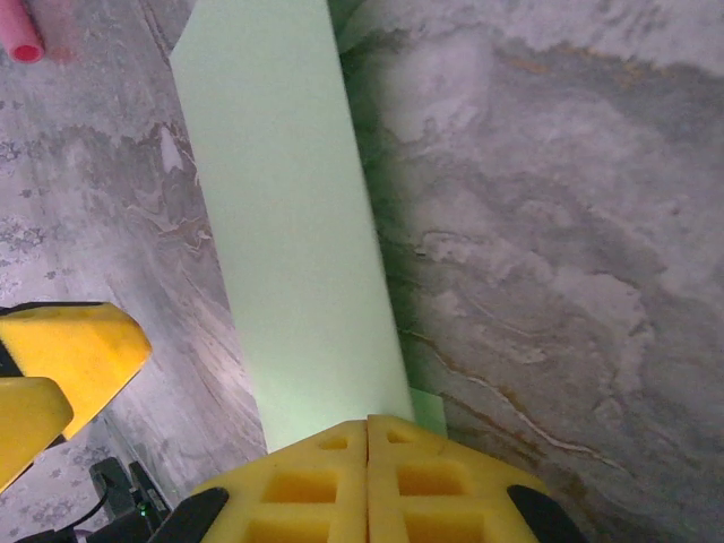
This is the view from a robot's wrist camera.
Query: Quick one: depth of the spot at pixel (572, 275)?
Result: 2.5 in
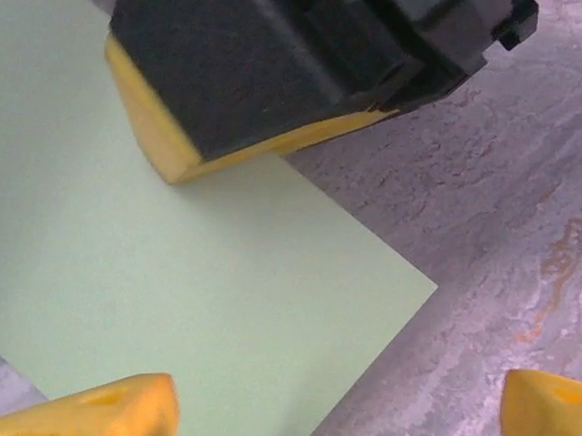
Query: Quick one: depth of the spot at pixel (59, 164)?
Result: 6.6 in
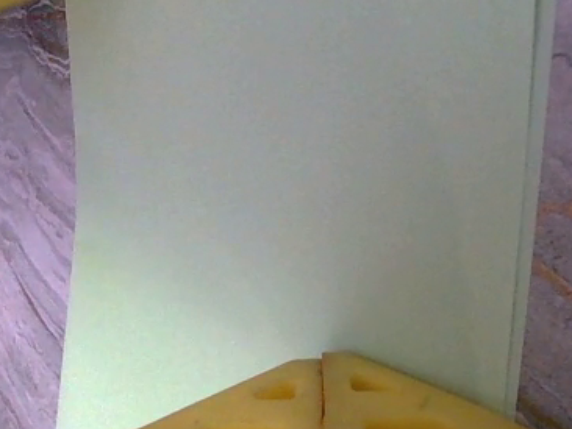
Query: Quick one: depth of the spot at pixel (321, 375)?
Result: 3.4 in
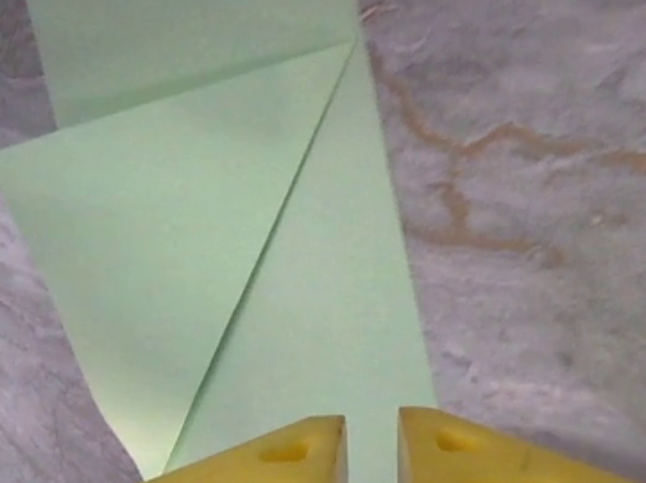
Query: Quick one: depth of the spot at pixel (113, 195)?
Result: 6.9 in
